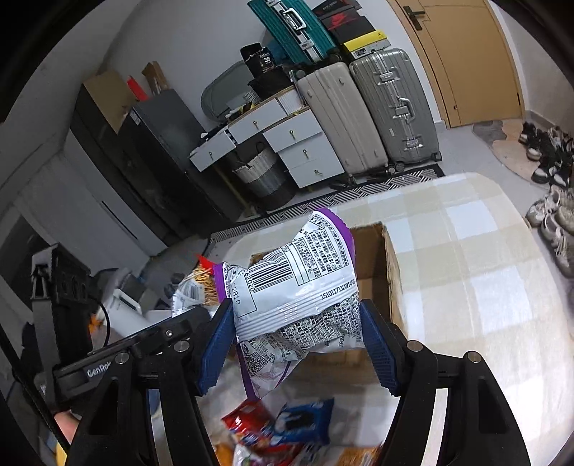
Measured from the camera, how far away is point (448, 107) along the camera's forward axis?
4.112 ft

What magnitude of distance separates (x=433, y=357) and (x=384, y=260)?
0.834 ft

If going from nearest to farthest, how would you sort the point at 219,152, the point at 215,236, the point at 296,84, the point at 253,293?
the point at 253,293, the point at 296,84, the point at 219,152, the point at 215,236

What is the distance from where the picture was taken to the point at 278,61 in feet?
3.449

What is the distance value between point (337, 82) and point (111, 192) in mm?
3072

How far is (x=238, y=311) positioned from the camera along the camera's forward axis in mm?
110

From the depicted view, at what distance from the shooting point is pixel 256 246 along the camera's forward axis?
635 mm

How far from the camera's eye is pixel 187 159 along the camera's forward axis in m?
1.701

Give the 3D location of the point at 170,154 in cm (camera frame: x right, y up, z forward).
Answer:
(-110.0, 81.9, 156.3)

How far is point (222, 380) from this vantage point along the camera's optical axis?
346 millimetres

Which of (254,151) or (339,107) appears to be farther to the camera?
(254,151)

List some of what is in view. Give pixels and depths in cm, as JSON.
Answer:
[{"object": "purple-edged bag", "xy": [298, 287], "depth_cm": 10.8}]

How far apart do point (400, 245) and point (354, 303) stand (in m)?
0.294

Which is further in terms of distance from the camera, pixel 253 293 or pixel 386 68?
pixel 386 68

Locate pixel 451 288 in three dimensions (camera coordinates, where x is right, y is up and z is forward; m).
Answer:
(0.221, -0.058, 0.256)

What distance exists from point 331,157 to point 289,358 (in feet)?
5.095

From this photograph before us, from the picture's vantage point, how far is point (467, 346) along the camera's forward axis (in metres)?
0.192

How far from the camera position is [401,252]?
34.7cm
